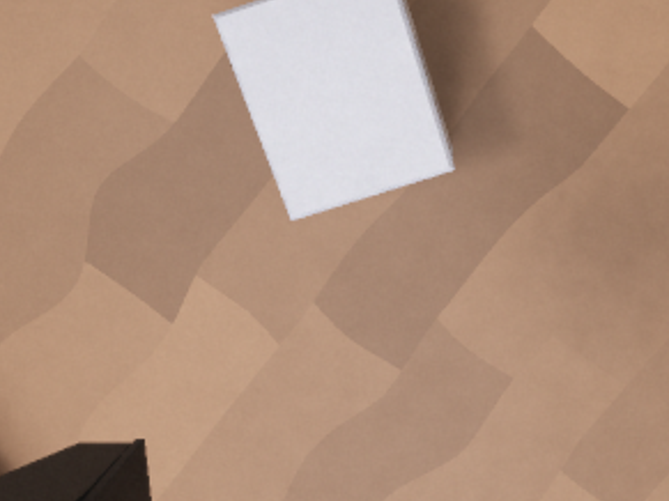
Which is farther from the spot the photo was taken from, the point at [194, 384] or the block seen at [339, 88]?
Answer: point at [194, 384]
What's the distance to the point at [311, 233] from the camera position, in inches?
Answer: 9.6
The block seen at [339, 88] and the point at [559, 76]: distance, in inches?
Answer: 3.2
